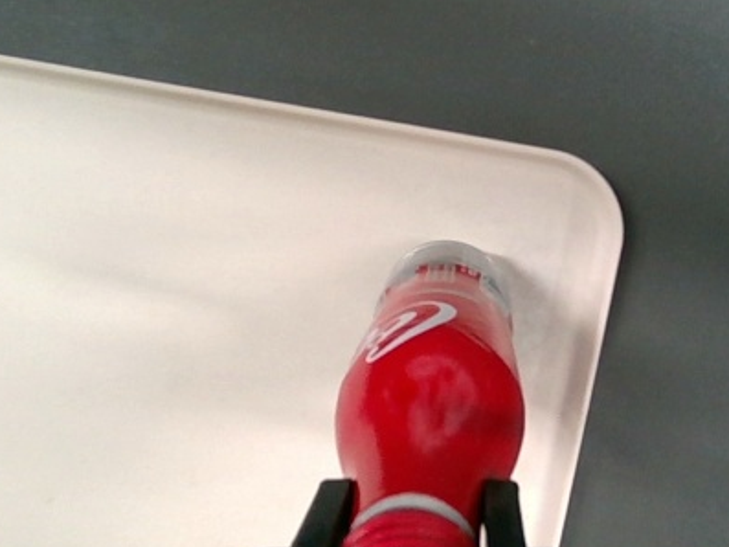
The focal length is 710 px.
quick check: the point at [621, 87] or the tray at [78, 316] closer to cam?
The point at [621, 87].
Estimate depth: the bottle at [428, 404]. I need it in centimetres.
15.2 centimetres.
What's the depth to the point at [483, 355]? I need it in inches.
6.5 inches.
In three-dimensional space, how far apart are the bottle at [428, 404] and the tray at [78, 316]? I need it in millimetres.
246 millimetres.
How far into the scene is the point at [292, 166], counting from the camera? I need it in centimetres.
32.1 centimetres.
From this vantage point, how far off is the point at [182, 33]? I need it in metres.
0.327 metres.
